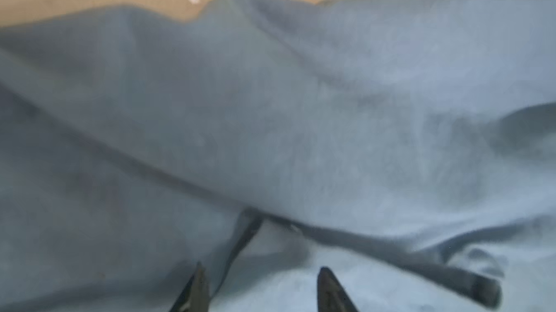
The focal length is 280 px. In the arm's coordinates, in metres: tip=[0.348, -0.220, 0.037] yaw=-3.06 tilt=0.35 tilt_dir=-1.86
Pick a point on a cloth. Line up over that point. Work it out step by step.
Cloth: pixel (444, 123)
Where the gripper would land: (251, 238)
Offset right in the picture ≈ 0.083 m
Offset up in the picture ≈ 0.045 m
Picture right, in the arm's axes = (cos(yaw), sin(yaw)) = (cos(-3.06), sin(-3.06)) = (-0.997, -0.082)
Picture up, in the arm's axes = (-sin(yaw), cos(yaw)) = (0.082, -0.997)
Move = offset right · picture right + offset up · picture up = 0.083 · (-0.997, -0.082) + 0.045 · (0.082, -0.997) = (-0.079, -0.052) m
Target = tip + move = (0.348, -0.220) + (-0.079, -0.052) = (0.269, -0.272) m
Length of the move = √((-0.079)² + (-0.052)²) = 0.095 m
Lined up to begin with (within 0.02 m)? 0.095 ≥ 0.02, so no
